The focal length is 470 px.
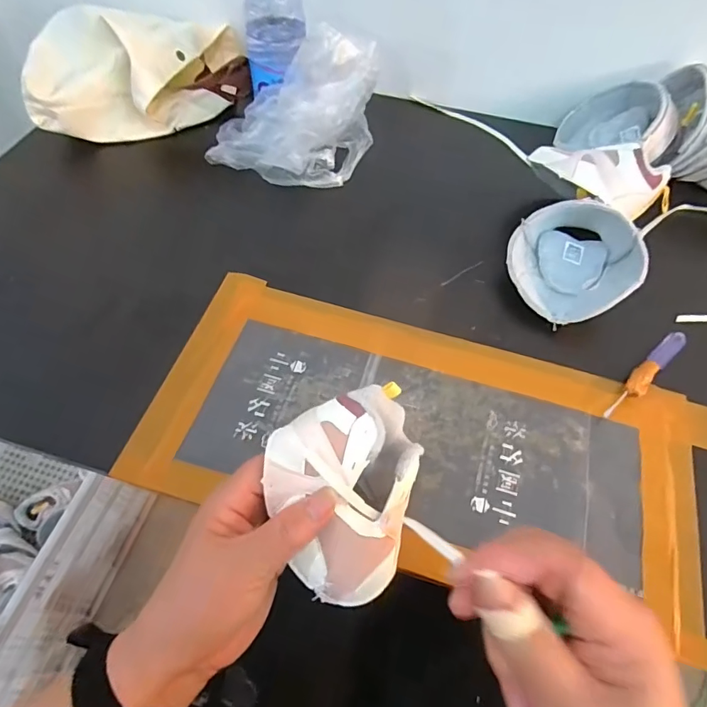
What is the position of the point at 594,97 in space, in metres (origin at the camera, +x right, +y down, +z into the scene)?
(0.306, -0.326, 0.594)

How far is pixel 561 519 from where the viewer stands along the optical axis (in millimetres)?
347

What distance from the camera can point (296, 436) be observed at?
0.936 feet

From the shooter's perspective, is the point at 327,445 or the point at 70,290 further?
the point at 70,290

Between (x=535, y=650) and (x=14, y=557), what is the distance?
43.35 inches

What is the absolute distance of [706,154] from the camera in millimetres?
519

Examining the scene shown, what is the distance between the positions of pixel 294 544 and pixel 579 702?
0.147 meters

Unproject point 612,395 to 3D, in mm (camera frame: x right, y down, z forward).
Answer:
(224, 36, 404)

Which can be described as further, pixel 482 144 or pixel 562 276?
pixel 482 144

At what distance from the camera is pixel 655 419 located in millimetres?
398

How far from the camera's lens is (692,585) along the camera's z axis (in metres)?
0.327

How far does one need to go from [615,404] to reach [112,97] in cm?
64.3

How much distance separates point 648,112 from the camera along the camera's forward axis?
57.3 centimetres

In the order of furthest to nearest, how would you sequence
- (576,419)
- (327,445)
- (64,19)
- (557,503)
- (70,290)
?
(64,19)
(70,290)
(576,419)
(557,503)
(327,445)

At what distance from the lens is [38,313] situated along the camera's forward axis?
0.484 meters

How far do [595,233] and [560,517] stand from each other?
0.955 ft

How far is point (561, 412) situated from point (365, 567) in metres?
0.220

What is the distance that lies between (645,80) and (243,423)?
0.606 meters

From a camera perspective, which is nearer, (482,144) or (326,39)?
(326,39)

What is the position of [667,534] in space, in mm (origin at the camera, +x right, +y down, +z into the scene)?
(232, 134, 345)

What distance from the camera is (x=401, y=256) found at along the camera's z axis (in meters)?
0.642

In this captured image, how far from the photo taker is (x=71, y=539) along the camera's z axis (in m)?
0.845

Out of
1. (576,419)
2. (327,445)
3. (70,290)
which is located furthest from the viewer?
(70,290)
